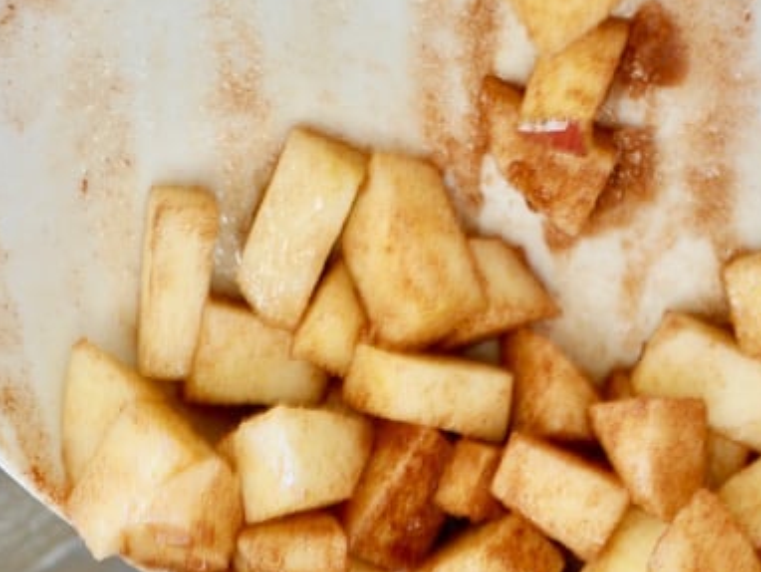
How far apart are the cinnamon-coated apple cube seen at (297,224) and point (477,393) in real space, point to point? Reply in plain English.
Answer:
Measured point to point, the cinnamon-coated apple cube seen at (297,224) and point (477,393) are 3.9 cm apart.
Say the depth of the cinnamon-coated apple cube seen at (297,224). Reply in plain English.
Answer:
The distance from the camera to the cinnamon-coated apple cube seen at (297,224) comes out to 47.7 cm.
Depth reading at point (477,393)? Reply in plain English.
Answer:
Point (477,393) sits 48.6 cm from the camera.
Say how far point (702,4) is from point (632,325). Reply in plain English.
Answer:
The straight-line distance between point (702,4) and point (632,325) is 5.5 cm.
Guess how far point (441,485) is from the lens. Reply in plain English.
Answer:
The distance between the lens and point (441,485) is 49.3 cm.
